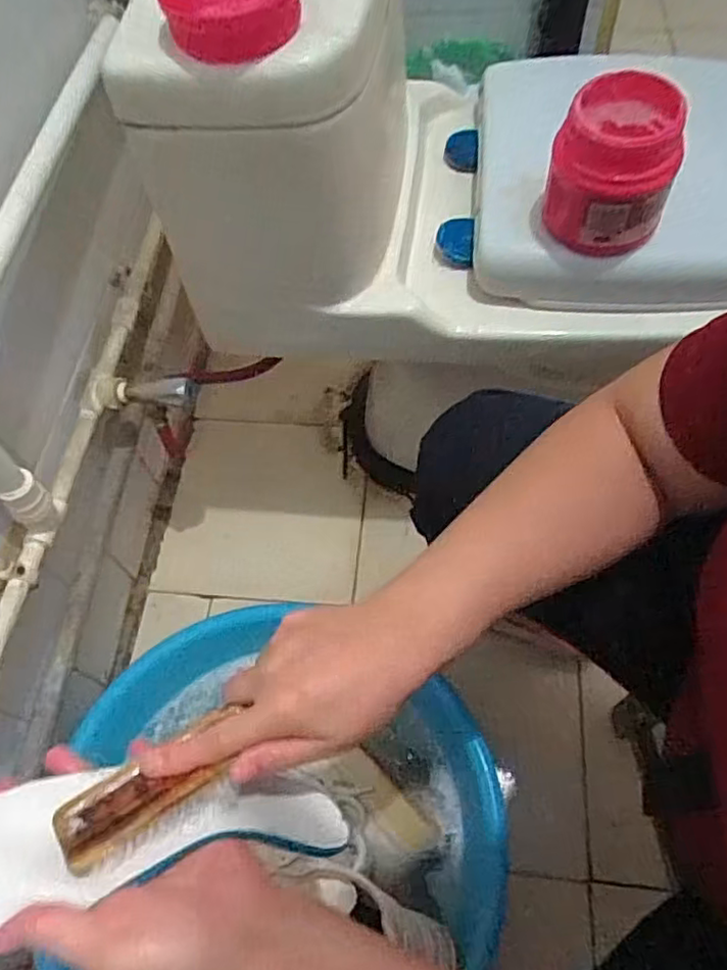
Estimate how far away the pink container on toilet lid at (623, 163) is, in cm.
55.3
